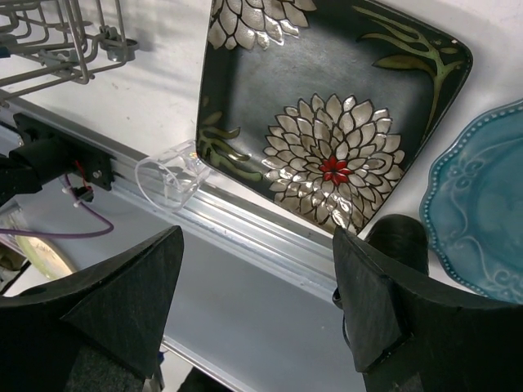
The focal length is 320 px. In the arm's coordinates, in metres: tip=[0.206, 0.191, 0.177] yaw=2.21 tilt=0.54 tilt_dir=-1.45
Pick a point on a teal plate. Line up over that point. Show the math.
Teal plate: at (471, 211)
Where the gripper would land: (352, 117)
Offset right in the image: about 0.107 m
Offset up in the image: about -0.061 m
Image right, in the arm's axes = (cos(yaw), sin(yaw)) = (cos(2.21), sin(2.21)) = (-0.597, 0.803)
Image up, in the arm's axes = (-sin(yaw), cos(yaw)) = (-0.803, -0.597)
Move = offset right * image right + offset up * image up = 0.107 * (-0.597, 0.803) + (-0.061) * (-0.803, -0.597) = (-0.015, 0.122) m
New position = tip + move = (0.206, 0.191) + (-0.015, 0.122) = (0.191, 0.313) m
Length of the move = sqrt((-0.015)^2 + 0.122^2) = 0.123 m
Lined up already (within 0.02 m)? 0.123 >= 0.02, so no
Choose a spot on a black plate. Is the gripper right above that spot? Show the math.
Black plate: at (325, 93)
Where the gripper would land: (352, 117)
Offset right in the image: about -0.024 m
Offset up in the image: about 0.016 m
Image right, in the arm's axes = (cos(yaw), sin(yaw)) = (cos(2.21), sin(2.21)) = (-0.597, 0.803)
Image up, in the arm's axes = (-sin(yaw), cos(yaw)) = (-0.803, -0.597)
Move = offset right * image right + offset up * image up = -0.024 * (-0.597, 0.803) + 0.016 * (-0.803, -0.597) = (0.001, -0.029) m
New position = tip + move = (0.206, 0.191) + (0.001, -0.029) = (0.207, 0.162) m
Length of the move = sqrt(0.001^2 + (-0.029)^2) = 0.029 m
Lined up (within 0.02 m)? 0.029 >= 0.02, so no
